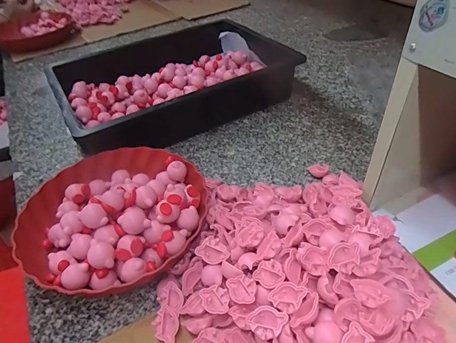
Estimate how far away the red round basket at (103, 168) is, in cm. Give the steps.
Opposite edges: (15, 222), (203, 222)
Real size ≈ 25.3 cm
Size in pixels = 203 − 15 = 188 px
Focal length ≈ 330 px
Distance = focal length × real size ÷ size in pixels = 330 × 25.3 ÷ 188 = 44.4 cm
